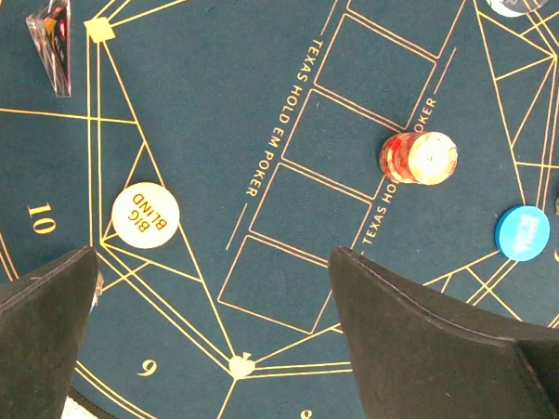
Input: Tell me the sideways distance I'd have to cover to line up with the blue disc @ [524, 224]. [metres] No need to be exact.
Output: Best guess: 0.27 m to the right.
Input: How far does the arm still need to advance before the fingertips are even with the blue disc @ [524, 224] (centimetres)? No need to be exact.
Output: Roughly 13 cm ahead of the tips.
